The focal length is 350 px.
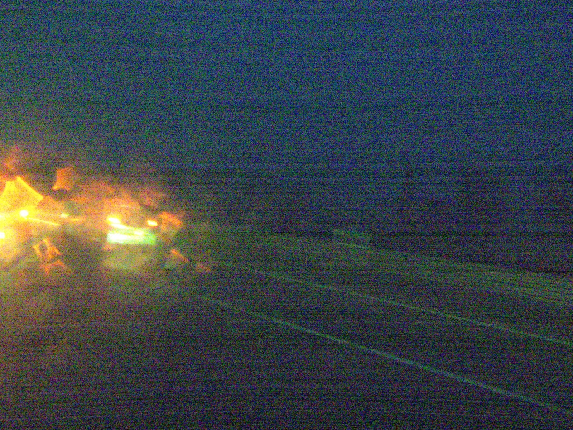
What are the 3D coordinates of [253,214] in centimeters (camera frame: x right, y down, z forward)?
(-183, -2, 1960)

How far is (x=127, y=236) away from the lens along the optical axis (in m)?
10.1

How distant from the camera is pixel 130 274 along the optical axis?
25.5 feet

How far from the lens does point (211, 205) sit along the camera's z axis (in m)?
22.6

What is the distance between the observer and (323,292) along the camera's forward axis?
8.79 meters

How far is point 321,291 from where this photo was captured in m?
8.82

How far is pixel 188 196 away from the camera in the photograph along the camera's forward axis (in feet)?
72.7

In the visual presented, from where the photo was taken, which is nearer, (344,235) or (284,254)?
(344,235)

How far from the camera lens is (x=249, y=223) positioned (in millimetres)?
19411

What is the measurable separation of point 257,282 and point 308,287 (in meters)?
1.31

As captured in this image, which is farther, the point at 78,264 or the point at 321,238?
the point at 321,238

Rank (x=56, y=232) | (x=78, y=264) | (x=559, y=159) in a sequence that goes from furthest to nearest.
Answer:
(x=78, y=264), (x=56, y=232), (x=559, y=159)

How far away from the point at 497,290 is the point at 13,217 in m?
11.6

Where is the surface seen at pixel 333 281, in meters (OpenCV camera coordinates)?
(1.36, 1.84, 10.06)

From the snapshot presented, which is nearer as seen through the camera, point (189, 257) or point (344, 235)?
point (189, 257)

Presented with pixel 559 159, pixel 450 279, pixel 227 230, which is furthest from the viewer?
pixel 227 230

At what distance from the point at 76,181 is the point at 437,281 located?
31327 mm

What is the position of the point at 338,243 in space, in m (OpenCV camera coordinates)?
(1.92, 1.01, 12.88)

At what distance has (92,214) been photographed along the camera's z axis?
36.7 feet

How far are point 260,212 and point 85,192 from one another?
19924mm

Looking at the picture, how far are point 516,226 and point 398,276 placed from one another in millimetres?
4600

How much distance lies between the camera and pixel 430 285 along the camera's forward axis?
11.9 m

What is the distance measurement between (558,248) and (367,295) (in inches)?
337
